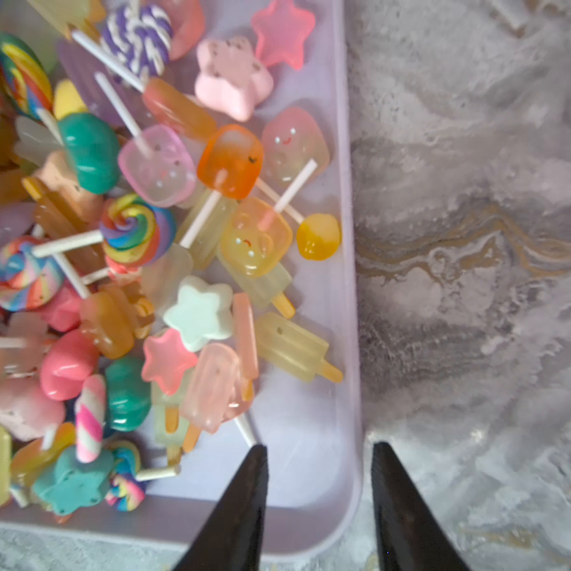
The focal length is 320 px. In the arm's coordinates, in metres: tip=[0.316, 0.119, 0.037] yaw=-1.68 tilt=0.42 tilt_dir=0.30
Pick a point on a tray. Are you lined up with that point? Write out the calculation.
Tray: pixel (304, 417)
Going straight down, the gripper lands at: (329, 419)
Error right in the picture ≈ -0.009 m
Error up in the picture ≈ 0.001 m
Picture right, in the arm's axes = (cos(yaw), sin(yaw)) = (cos(-1.68), sin(-1.68)) = (-0.109, -0.994)
Picture up, in the arm's axes = (-sin(yaw), cos(yaw)) = (0.994, -0.109)
Move = error right * picture right + error up * picture up = -0.009 * (-0.109, -0.994) + 0.001 * (0.994, -0.109) = (0.002, 0.009) m
New position = tip + move = (0.316, 0.119) + (0.002, 0.009) = (0.318, 0.128) m
Distance to move = sqrt(0.002^2 + 0.009^2) = 0.009 m
Lined up (within 0.02 m)? 0.009 < 0.02, so yes
